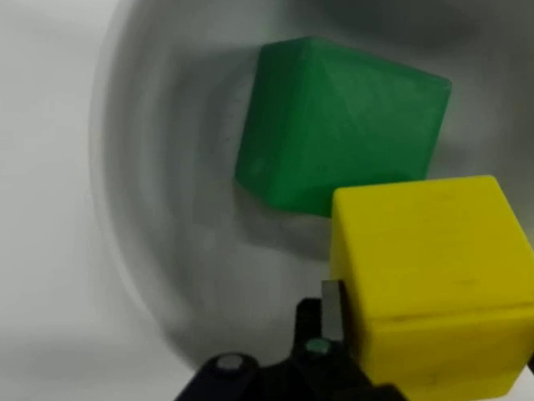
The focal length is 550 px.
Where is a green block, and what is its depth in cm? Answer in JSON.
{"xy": [349, 127], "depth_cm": 16.4}
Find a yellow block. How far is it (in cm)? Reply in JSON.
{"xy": [438, 245], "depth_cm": 15.2}
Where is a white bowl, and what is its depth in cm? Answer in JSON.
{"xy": [164, 253], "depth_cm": 17.4}
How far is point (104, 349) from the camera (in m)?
0.22
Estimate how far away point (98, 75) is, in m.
0.12
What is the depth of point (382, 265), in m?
0.15
